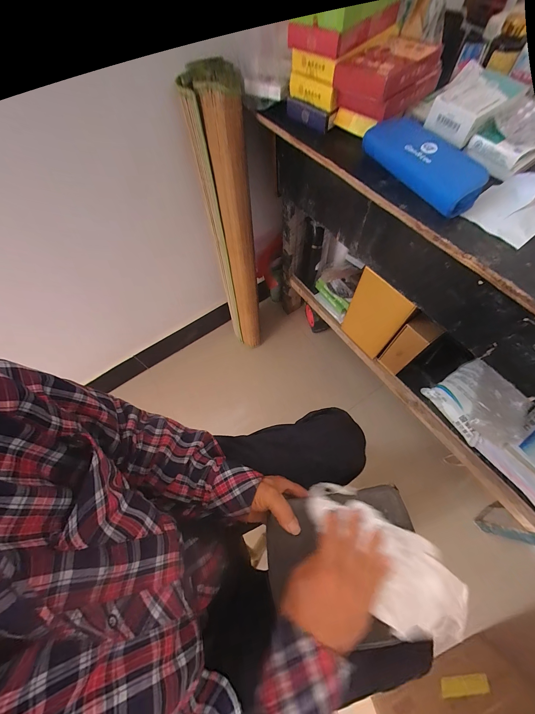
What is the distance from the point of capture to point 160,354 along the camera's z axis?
3.588 ft

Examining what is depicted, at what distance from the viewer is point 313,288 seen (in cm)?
89.5

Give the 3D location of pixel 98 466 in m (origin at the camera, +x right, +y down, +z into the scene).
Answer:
(-0.157, 0.102, 0.247)

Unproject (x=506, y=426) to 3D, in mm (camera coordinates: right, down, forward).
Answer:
(548, 160, 609)

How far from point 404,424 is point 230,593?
669 millimetres

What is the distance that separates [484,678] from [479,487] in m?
0.448

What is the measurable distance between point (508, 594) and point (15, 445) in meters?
1.156

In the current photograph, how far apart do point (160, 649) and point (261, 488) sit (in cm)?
18.8

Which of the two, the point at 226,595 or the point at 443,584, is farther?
the point at 226,595

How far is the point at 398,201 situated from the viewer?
0.366m

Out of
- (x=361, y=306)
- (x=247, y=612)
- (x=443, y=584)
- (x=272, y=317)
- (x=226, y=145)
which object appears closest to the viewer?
(x=443, y=584)

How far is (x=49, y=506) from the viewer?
0.212 metres

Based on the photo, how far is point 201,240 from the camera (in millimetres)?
843

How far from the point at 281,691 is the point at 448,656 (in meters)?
0.768

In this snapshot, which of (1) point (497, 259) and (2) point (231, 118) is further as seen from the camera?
(2) point (231, 118)

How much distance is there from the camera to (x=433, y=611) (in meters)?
0.291

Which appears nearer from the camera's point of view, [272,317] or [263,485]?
[263,485]

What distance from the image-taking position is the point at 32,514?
7.98 inches

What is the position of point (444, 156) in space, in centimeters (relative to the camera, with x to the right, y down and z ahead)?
(23.5, -26.7, 35.3)

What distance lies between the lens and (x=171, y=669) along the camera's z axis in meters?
0.241

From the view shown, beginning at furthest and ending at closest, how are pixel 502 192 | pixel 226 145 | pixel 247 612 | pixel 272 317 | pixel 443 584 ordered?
1. pixel 272 317
2. pixel 226 145
3. pixel 247 612
4. pixel 502 192
5. pixel 443 584

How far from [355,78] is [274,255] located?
52.1cm

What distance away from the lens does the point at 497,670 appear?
581 millimetres
